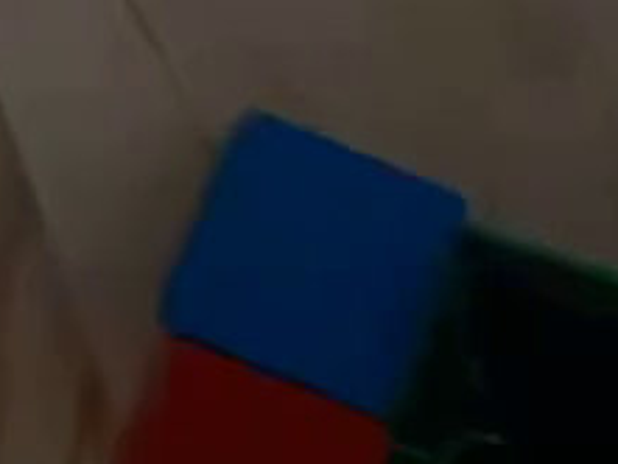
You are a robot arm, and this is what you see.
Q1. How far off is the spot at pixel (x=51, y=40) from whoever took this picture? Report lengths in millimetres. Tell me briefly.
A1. In this image, the depth of the spot at pixel (x=51, y=40) is roughly 138 millimetres.

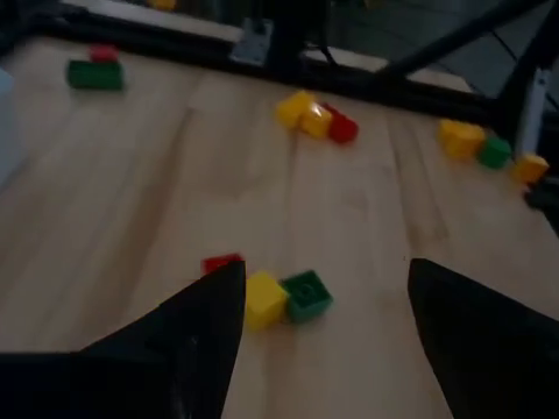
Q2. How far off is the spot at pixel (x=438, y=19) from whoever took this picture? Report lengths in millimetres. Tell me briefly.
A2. In this image, the depth of the spot at pixel (x=438, y=19) is roughly 4055 millimetres.

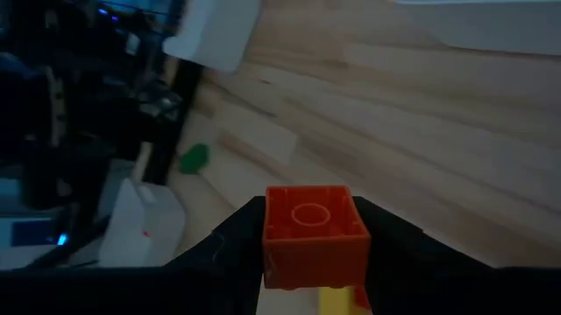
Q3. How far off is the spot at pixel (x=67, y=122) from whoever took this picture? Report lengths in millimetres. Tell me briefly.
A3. In this image, the depth of the spot at pixel (x=67, y=122) is roughly 275 millimetres.

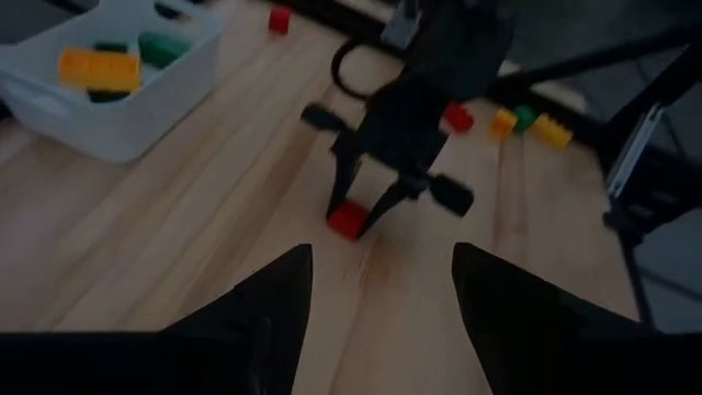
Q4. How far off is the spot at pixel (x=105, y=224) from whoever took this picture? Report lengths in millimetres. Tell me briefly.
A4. In this image, the depth of the spot at pixel (x=105, y=224) is roughly 312 millimetres.

